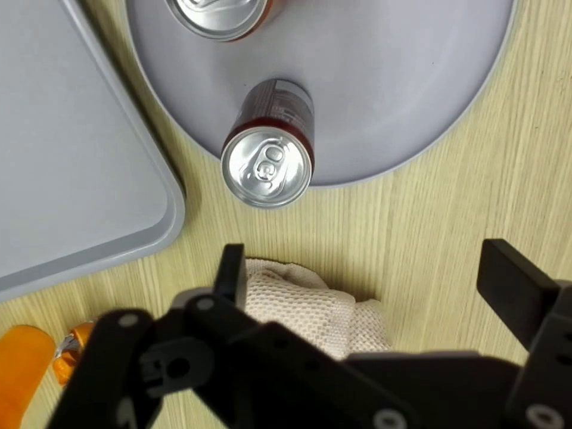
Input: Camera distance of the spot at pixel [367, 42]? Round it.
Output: That's 31 cm.
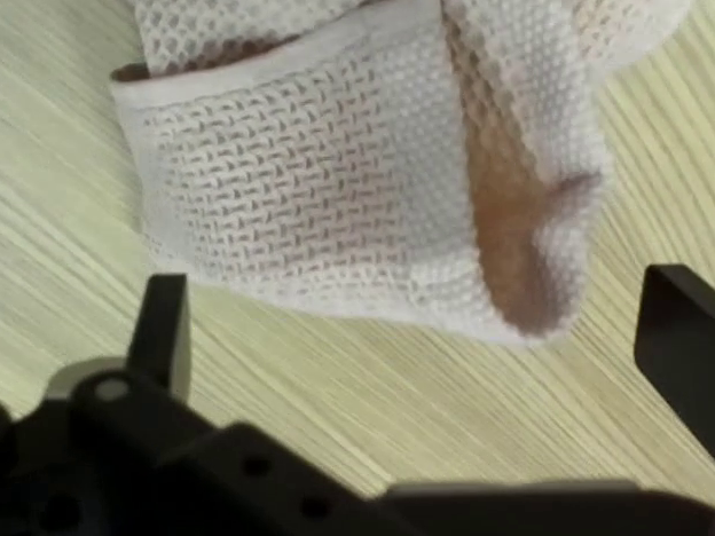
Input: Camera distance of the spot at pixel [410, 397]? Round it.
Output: That's 39 cm.
